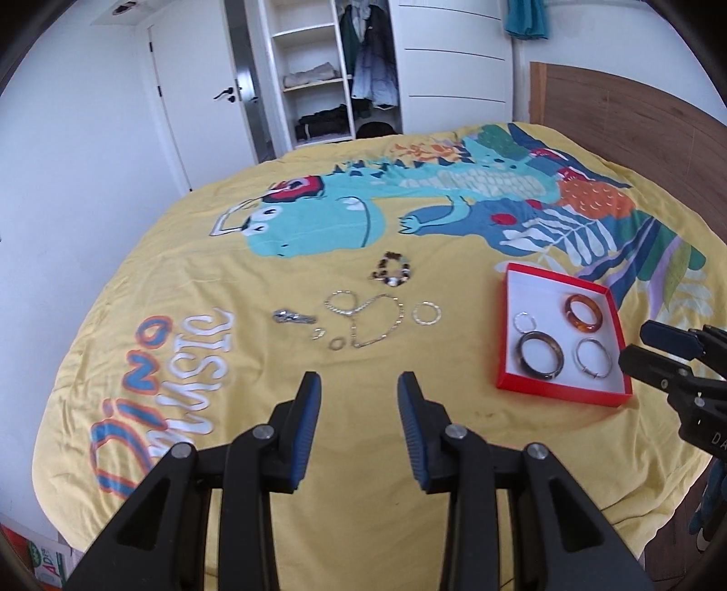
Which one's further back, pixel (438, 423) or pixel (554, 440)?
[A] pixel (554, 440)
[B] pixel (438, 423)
A
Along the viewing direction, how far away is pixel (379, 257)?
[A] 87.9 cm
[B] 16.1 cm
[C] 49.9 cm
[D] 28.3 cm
C
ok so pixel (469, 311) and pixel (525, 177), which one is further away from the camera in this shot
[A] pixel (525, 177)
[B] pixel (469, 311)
A
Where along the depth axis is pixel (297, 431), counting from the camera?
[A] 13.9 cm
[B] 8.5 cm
B
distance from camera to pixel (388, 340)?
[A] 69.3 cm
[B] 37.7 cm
B
